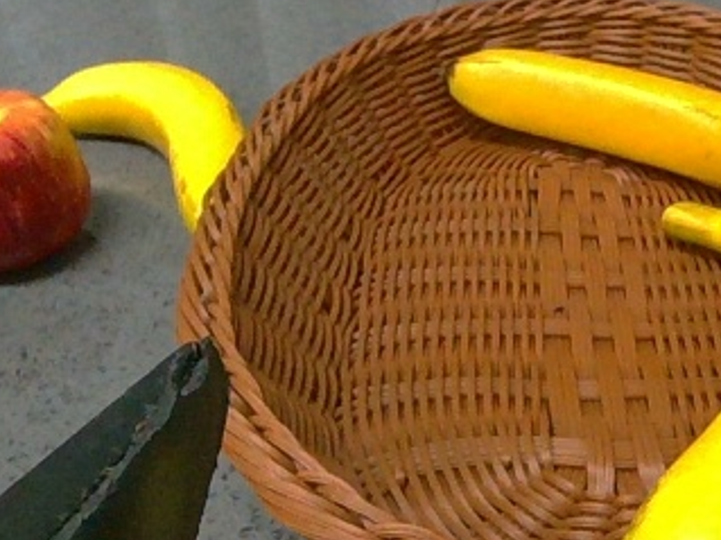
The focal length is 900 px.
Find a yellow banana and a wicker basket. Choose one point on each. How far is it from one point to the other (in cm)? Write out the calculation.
Yellow banana: pixel (681, 127), depth ≈ 37.2 cm
Wicker basket: pixel (450, 308), depth ≈ 32.4 cm
Gap across the image ≈ 11.4 cm
Depth gap = 37.2 - 32.4 = 4.8 cm
Total distance = sqrt(gap across the image^2 + depth gap^2) = sqrt(11.4^2 + 4.8^2) = 12.4 cm
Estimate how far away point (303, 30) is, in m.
0.585
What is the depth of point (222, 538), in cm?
25.5
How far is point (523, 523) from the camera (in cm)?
24.7
